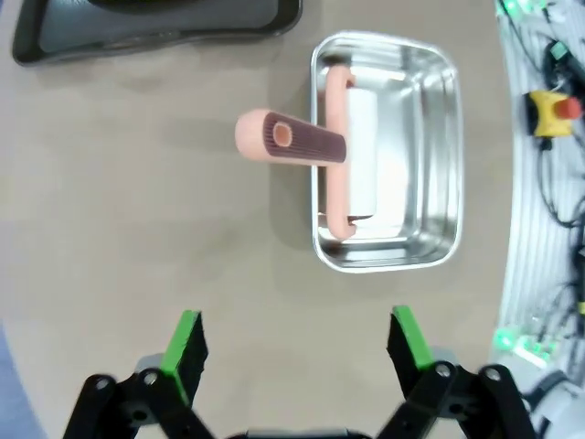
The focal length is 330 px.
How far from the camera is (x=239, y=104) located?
10.75 inches

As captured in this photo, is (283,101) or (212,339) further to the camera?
(212,339)

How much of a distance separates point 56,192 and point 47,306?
0.120 m

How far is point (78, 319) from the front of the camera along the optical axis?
0.915 ft

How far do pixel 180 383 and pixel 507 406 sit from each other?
10.6cm

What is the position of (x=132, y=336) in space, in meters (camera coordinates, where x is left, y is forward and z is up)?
(0.157, 0.289, -0.110)

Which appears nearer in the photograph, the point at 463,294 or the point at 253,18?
the point at 253,18

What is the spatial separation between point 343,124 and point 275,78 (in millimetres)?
86

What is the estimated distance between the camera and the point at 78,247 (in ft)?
0.885

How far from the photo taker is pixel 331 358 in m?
0.320

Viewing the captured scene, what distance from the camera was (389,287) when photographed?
317mm

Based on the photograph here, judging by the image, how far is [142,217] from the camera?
0.903 feet

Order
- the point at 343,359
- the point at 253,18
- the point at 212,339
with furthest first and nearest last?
the point at 343,359
the point at 212,339
the point at 253,18

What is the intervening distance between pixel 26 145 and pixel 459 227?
41.2 centimetres

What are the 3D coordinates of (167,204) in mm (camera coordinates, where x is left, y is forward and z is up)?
(109, 277, 18)

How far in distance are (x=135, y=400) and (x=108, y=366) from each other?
0.263 meters

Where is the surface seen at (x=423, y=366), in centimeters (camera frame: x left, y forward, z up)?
(-4.4, 9.9, -4.8)

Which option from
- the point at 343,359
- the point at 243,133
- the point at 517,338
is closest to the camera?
the point at 243,133

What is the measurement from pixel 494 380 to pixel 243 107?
265mm

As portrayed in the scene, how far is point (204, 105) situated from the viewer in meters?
0.269

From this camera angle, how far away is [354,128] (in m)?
0.242

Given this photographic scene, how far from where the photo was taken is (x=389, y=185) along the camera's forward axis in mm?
300

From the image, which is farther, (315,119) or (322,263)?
(322,263)
